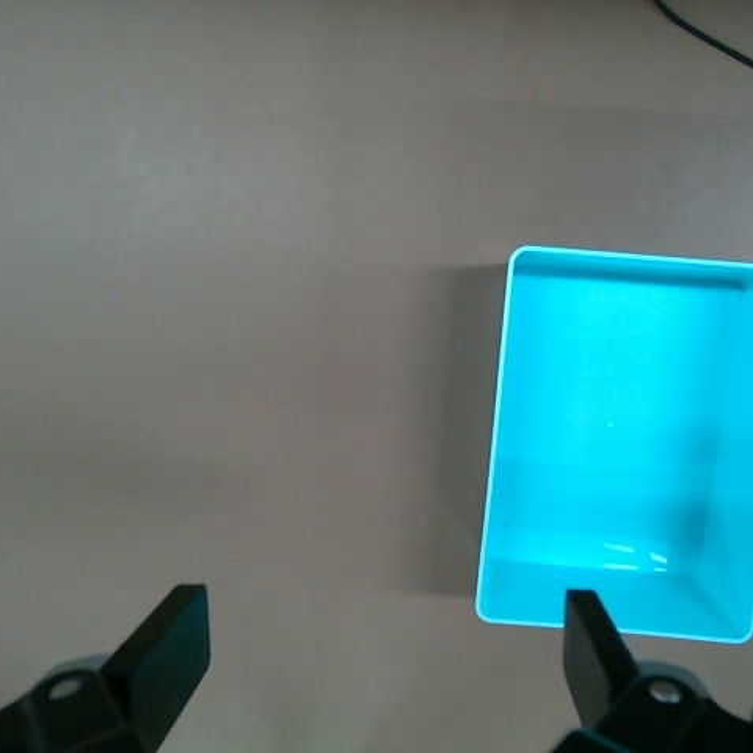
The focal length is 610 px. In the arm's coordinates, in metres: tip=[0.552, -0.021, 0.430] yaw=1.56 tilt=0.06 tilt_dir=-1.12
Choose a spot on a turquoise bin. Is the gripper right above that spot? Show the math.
Turquoise bin: pixel (650, 369)
Spot straight below the gripper: (438, 382)
Offset right in the picture ≈ 0.194 m
Offset up in the picture ≈ 0.010 m
Picture right, in the arm's axes = (cos(yaw), sin(yaw)) = (cos(1.56), sin(1.56)) = (0.011, 1.000)
Picture up, in the arm's axes = (-sin(yaw), cos(yaw)) = (-1.000, 0.011)
Move = offset right × picture right + offset up × picture up = 0.194 × (0.011, 1.000) + 0.010 × (-1.000, 0.011) = (-0.008, 0.194) m
Goal = tip + move = (0.552, -0.021) + (-0.008, 0.194) = (0.544, 0.173) m
Length of the move = √((-0.008)² + 0.194²) = 0.194 m
Lined up (within 0.02 m)? 0.194 ≥ 0.02, so no
